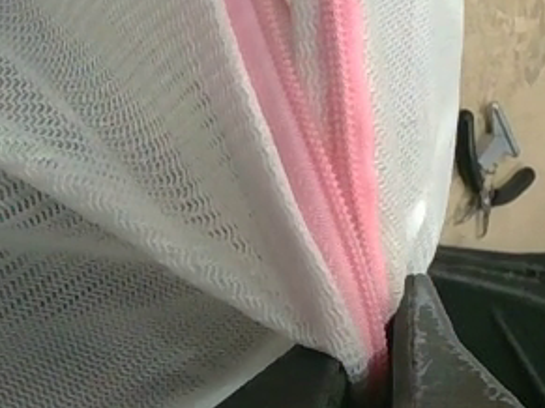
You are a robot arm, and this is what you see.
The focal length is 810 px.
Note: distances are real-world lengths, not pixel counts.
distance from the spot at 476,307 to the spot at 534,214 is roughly 393 millimetres
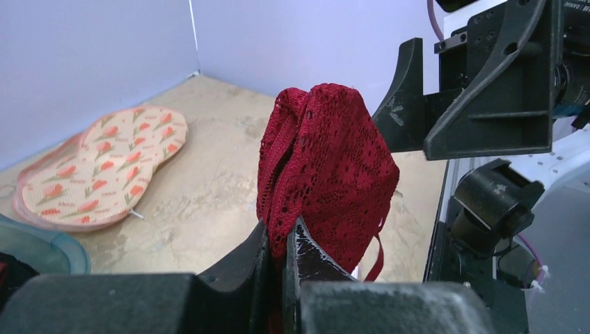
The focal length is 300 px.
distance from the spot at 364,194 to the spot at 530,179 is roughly 331 millimetres
